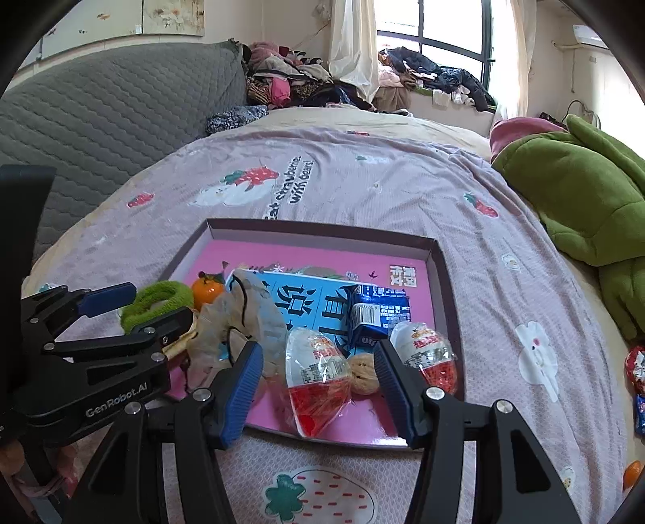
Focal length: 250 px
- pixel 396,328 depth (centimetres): 17.3
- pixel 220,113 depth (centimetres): 101.9
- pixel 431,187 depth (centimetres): 41.1
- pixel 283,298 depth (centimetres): 24.8
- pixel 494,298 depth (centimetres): 24.0
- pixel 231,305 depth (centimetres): 17.5
